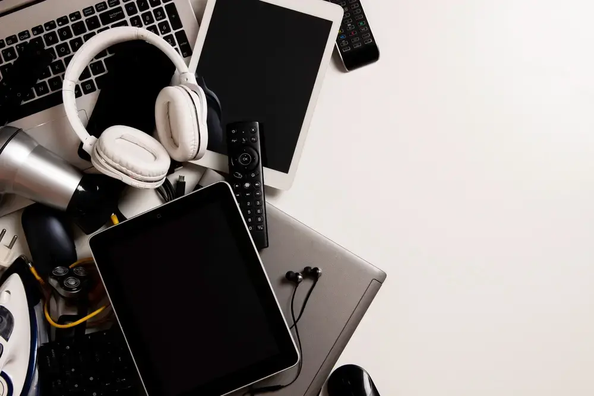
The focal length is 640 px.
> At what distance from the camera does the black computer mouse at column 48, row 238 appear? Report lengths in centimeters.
83.2 centimeters
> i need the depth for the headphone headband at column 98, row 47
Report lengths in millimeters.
787 millimeters
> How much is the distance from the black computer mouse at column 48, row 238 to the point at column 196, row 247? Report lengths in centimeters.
19.9 centimeters
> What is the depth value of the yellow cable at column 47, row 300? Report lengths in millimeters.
843 millimeters
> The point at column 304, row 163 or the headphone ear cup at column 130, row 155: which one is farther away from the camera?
the point at column 304, row 163
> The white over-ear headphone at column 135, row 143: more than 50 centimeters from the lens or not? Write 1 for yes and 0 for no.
1
